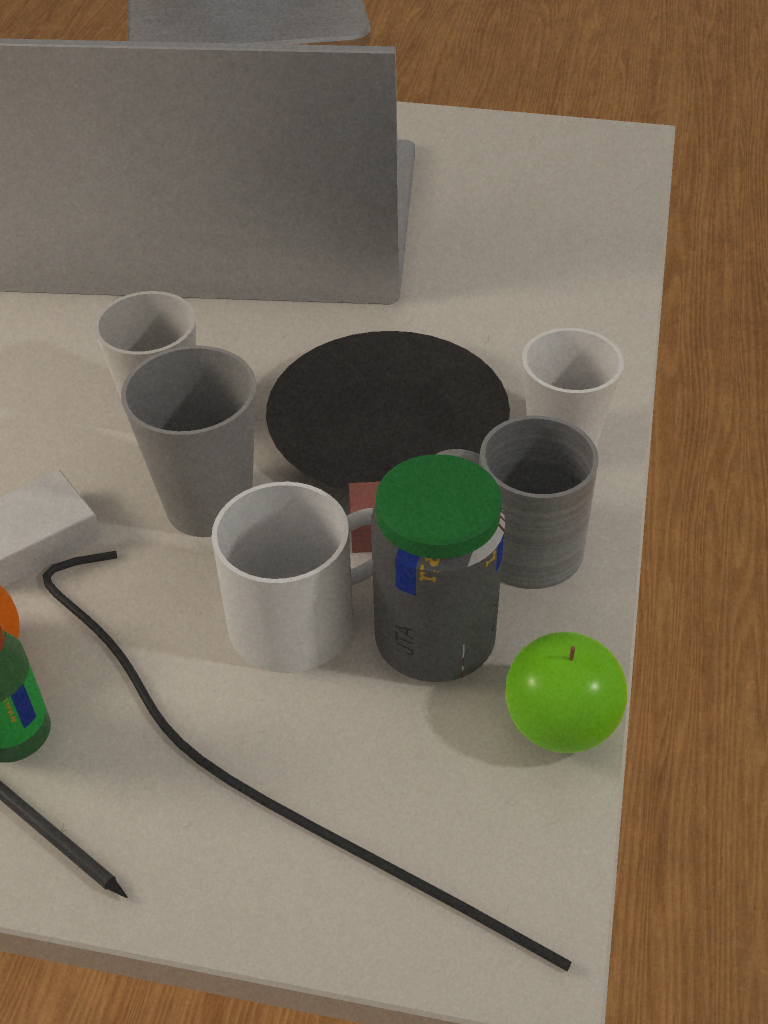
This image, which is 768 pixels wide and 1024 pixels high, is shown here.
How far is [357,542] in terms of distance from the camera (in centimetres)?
80.4

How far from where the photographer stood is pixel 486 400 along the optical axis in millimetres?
893

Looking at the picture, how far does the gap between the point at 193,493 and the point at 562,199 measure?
497 millimetres

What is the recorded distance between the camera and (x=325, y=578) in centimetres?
69.8

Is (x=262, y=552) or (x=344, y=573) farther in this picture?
(x=262, y=552)

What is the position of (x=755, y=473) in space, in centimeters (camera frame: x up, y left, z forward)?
(6.5, -62.8, 207.6)

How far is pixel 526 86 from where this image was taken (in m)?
2.992

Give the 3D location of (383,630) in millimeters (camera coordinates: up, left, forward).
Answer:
(-70, 0, 725)

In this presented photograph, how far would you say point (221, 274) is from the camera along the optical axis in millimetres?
980

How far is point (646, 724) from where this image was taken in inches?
68.45

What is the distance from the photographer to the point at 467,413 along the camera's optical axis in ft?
2.927

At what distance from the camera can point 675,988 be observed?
1482mm

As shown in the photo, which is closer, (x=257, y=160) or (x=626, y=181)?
(x=257, y=160)

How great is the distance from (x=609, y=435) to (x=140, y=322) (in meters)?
0.347

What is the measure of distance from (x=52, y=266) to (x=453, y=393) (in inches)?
13.58

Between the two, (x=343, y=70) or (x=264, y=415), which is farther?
(x=264, y=415)

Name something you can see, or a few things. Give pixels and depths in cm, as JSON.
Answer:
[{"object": "cup", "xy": [201, 455], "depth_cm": 75.6}]

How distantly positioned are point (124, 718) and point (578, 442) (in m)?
0.325
